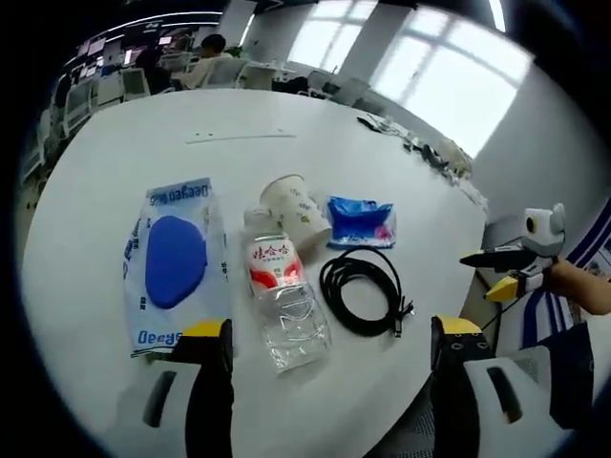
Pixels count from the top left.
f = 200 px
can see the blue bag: yep
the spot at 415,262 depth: 0.338 m
